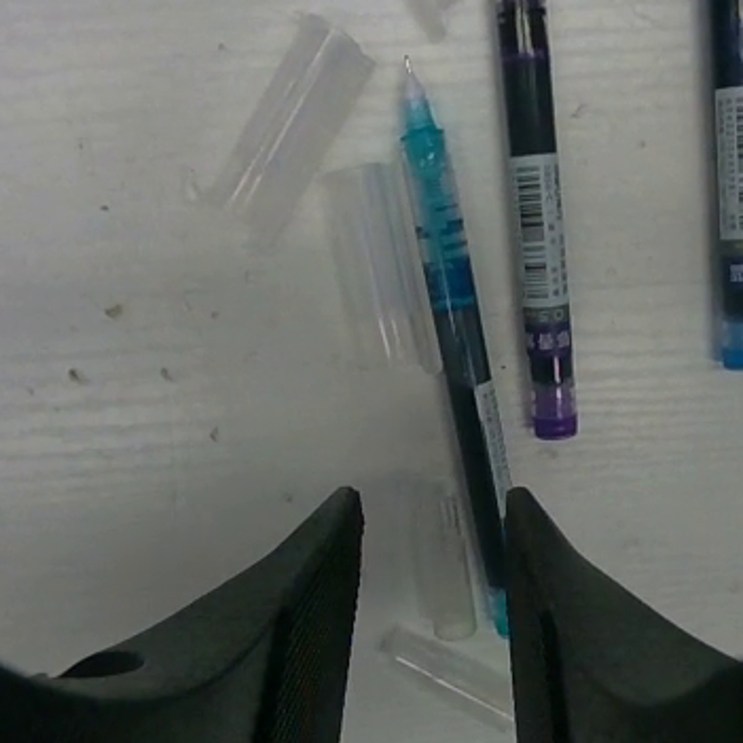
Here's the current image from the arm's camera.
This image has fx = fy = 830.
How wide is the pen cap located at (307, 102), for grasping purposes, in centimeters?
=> 1.5 centimeters.
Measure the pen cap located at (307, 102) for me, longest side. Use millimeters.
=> 41 millimeters.
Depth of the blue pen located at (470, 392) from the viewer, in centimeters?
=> 17.1 centimeters.
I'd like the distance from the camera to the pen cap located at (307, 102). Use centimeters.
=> 15.9 centimeters.
